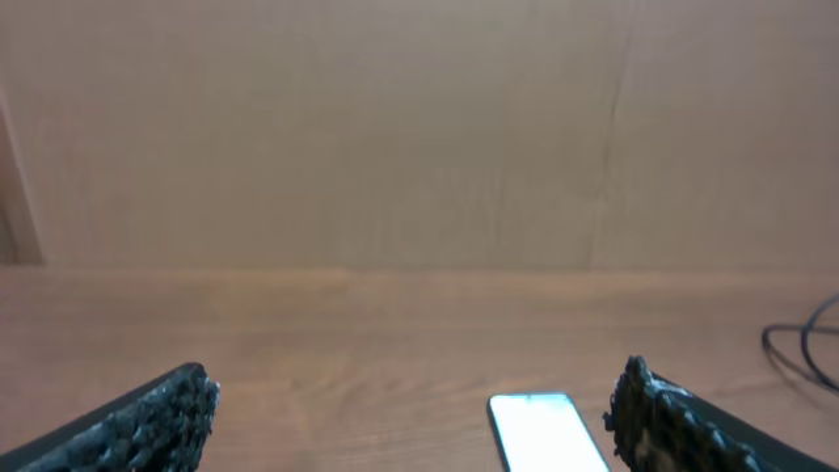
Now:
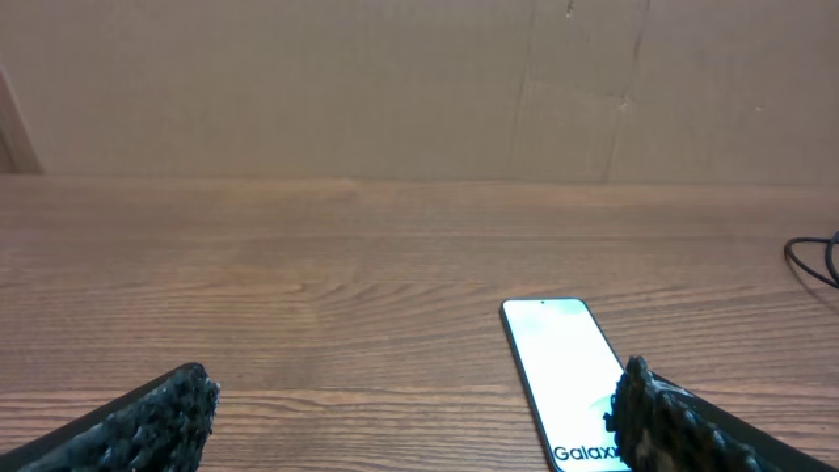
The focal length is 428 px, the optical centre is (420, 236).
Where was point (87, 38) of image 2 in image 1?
[104, 145]
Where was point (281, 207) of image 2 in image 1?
[275, 300]
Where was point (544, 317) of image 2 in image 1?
[530, 414]
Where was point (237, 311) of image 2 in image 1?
[227, 411]
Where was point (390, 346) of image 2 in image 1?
[378, 448]
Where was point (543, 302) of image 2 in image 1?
[529, 397]
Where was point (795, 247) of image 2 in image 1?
[771, 335]
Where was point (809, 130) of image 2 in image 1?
[771, 221]
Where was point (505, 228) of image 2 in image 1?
[492, 320]
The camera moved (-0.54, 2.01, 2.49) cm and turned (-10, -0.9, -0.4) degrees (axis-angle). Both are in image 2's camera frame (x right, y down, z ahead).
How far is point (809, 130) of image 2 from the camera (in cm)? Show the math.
In image 1: (771, 221)
Lens distortion: small
Corrected for the turn = (771, 221) rotated by (10, 0.9, 0.4) degrees = (790, 147)
Shift in x = 790 - 809 = -19 px
Pixels from centre = 790 - 420 = 370 px
Depth = (focal length * move right - pixels from centre * move ahead) / shift = (428 * (-0.54) - 370 * 2.49) / (-19) = (-231.12 - 921.3) / (-19) = -1152.42 / (-19) = 60.7 cm
